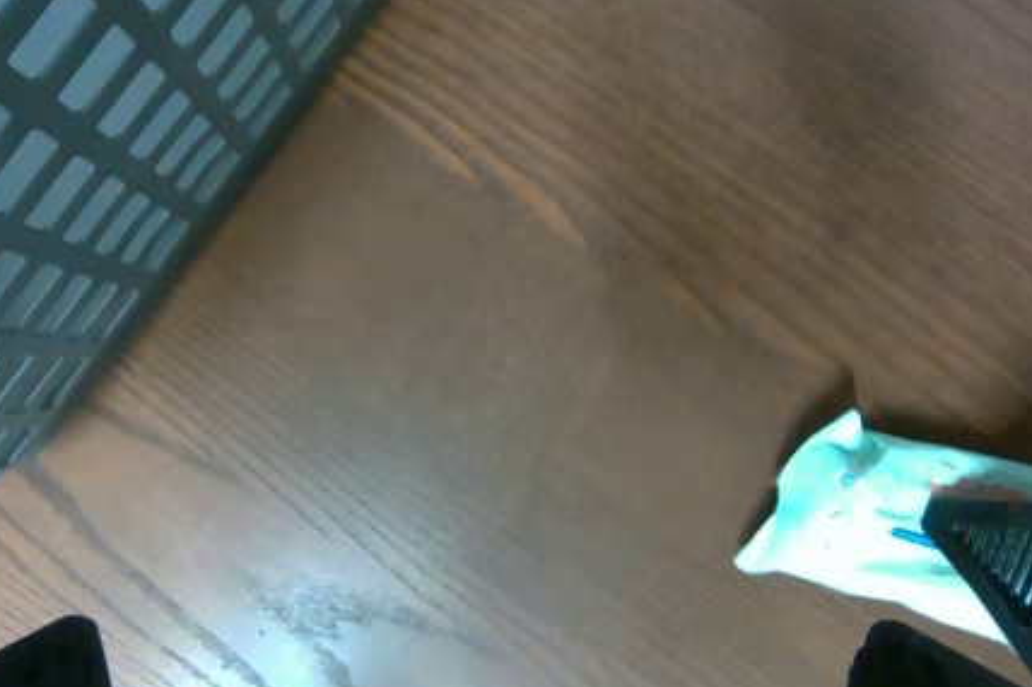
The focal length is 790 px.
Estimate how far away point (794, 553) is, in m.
0.35
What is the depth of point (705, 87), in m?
0.37
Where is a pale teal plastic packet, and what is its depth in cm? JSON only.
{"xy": [840, 538], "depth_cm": 34.0}
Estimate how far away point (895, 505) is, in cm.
33.4
